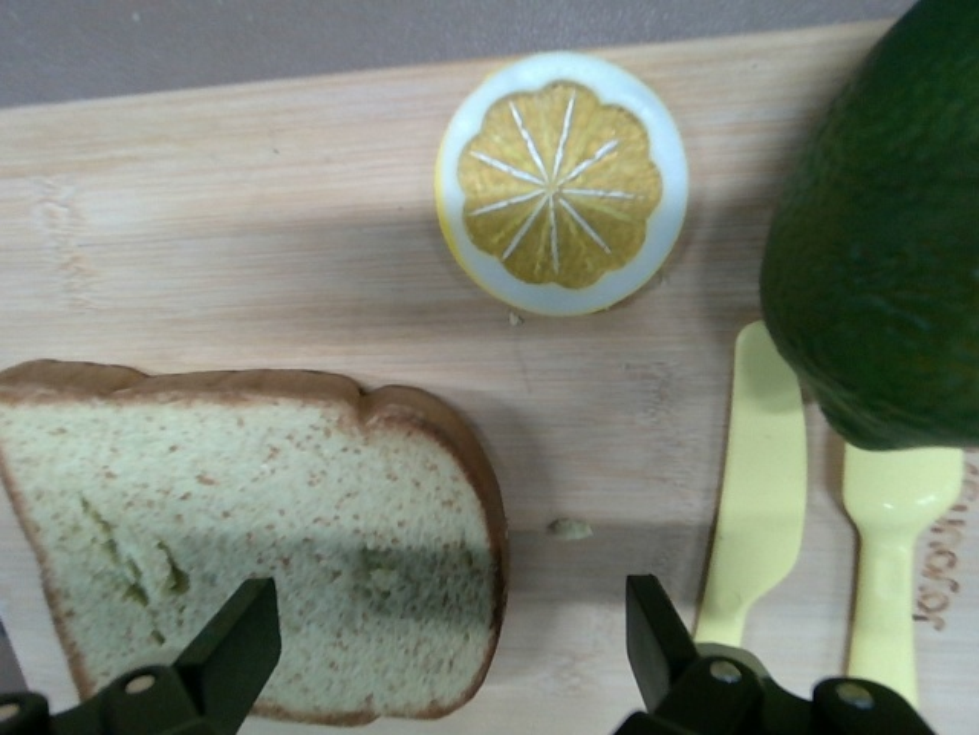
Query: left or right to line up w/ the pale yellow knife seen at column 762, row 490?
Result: right
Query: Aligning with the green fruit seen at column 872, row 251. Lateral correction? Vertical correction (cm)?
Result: 6.7 to the right; 8.6 up
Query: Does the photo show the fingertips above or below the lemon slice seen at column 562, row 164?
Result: below
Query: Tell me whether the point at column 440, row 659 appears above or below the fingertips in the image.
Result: below
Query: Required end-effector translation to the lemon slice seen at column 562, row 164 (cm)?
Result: 2.7 to the right; 10.9 up; 1.6 back
